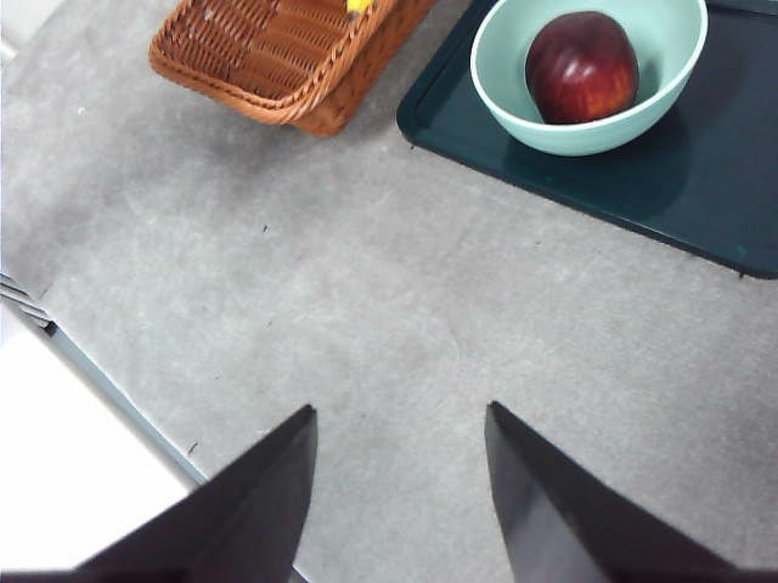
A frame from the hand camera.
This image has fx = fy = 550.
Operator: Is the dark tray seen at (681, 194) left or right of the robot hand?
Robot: Right
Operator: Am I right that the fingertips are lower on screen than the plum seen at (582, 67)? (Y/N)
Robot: Y
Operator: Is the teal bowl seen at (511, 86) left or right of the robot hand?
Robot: Right
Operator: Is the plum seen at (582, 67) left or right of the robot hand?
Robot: Right
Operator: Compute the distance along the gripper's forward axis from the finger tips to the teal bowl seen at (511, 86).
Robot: 10.0in
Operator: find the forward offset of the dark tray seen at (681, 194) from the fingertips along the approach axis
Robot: 7.5in
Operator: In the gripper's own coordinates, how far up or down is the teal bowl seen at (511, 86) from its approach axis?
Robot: Up: 2.6in
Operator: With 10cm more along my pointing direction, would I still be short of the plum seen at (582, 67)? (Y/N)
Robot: Y
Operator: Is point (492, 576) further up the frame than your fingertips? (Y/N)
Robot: N
